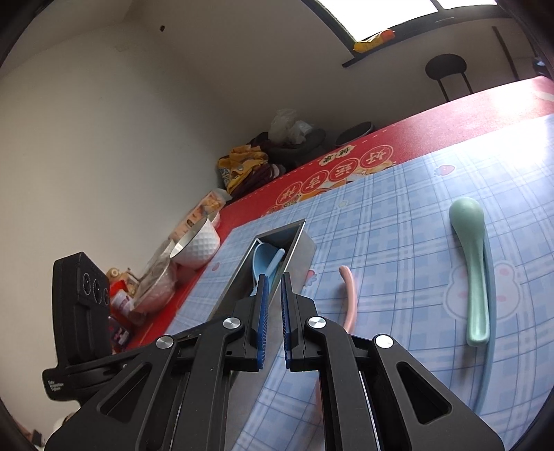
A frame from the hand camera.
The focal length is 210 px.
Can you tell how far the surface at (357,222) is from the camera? 9.9 inches
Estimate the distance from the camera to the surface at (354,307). 6.4 inches
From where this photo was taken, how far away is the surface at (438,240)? 5.9 inches
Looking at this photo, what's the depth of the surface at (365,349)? 2.6 inches
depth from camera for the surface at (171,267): 19.3 inches
